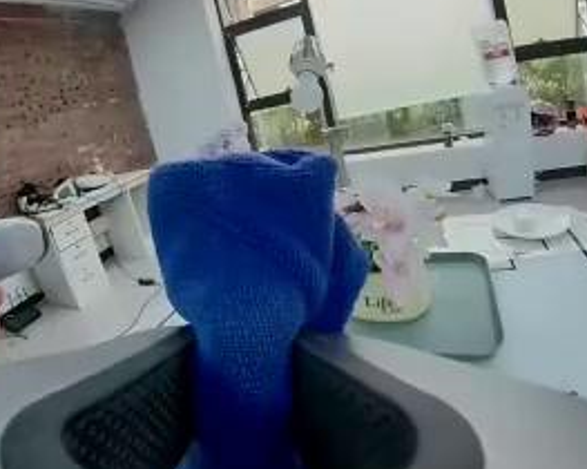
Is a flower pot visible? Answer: Yes.
